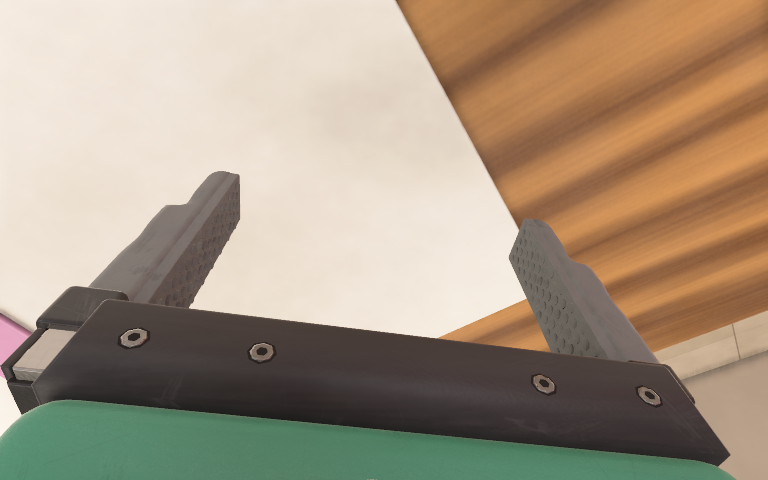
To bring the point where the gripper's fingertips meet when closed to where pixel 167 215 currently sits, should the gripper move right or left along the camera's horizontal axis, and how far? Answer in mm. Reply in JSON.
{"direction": "left", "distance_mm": 63}

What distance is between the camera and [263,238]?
0.26 m

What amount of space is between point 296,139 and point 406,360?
0.17 metres

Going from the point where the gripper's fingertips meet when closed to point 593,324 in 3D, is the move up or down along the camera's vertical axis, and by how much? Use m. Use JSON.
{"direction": "down", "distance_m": 0.032}

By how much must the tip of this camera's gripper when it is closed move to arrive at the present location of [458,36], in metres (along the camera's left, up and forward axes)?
(-0.037, 0.090, 0.035)

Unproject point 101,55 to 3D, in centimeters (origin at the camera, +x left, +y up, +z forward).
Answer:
(13.6, 8.9, 19.8)

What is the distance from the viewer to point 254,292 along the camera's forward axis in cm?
28.4

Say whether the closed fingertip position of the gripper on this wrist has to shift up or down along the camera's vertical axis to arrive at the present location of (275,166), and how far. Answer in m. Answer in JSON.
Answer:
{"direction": "up", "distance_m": 0.033}

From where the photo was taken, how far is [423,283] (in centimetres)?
28.2

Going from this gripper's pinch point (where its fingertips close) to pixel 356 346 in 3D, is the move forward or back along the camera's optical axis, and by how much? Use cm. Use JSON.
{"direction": "back", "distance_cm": 9.0}

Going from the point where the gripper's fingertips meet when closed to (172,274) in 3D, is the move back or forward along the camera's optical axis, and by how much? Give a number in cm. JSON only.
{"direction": "back", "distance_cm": 6.0}

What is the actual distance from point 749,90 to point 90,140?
350 mm

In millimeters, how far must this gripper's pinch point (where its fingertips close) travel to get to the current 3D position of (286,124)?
91

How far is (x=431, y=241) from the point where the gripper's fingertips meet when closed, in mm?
104

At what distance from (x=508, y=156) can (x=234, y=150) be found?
153mm

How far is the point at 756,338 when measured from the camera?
1.42m

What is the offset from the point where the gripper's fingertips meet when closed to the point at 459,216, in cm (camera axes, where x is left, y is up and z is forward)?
(-4.7, 0.6, 8.9)

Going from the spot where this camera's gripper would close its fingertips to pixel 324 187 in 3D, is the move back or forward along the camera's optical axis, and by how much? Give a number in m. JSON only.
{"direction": "forward", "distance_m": 0.076}

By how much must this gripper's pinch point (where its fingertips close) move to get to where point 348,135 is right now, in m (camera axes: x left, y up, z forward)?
(0.019, 0.048, 0.059)

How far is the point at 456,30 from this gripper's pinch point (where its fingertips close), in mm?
104
